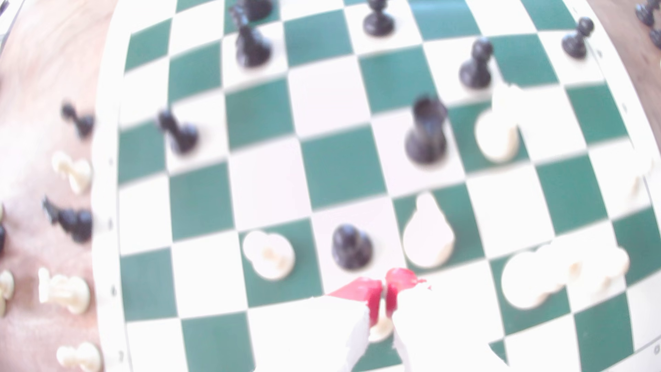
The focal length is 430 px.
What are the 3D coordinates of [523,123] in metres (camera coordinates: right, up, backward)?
(0.085, 0.034, -0.188)

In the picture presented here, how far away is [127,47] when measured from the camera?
220mm

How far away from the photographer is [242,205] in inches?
7.43

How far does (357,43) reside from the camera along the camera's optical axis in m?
0.207

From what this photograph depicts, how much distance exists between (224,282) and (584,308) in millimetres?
168

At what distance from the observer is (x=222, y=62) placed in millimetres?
210

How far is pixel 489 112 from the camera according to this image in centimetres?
19.2

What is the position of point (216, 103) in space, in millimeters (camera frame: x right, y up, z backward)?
(-66, 46, -203)

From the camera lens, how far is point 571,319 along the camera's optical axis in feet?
0.535

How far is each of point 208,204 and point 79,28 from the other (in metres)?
0.199

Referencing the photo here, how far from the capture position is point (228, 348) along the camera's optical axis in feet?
0.572

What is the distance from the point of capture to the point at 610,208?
6.84 inches

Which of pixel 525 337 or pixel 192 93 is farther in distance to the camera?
pixel 192 93

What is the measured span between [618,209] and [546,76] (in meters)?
0.080

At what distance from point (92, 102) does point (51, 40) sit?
113 millimetres

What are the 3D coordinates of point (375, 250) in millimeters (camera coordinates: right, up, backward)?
(12, -24, -181)

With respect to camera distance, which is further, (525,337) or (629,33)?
(629,33)

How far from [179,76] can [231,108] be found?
0.138 feet

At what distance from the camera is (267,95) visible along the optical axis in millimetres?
202

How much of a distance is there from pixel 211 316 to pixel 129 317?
4.7 centimetres
